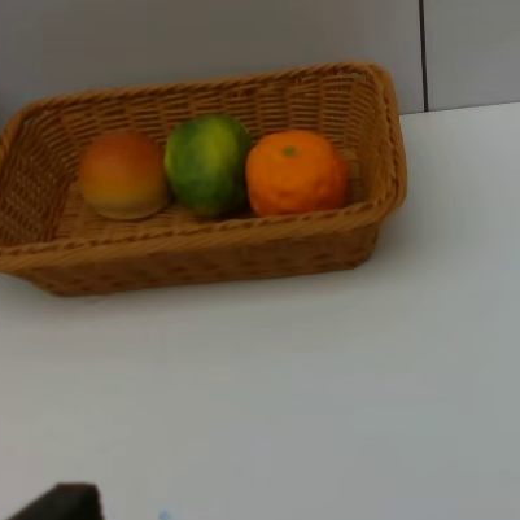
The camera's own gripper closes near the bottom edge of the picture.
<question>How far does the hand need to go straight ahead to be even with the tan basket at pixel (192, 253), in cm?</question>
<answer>Around 38.2 centimetres to go.</answer>
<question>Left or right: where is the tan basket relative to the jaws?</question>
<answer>Left, judging by the image.</answer>
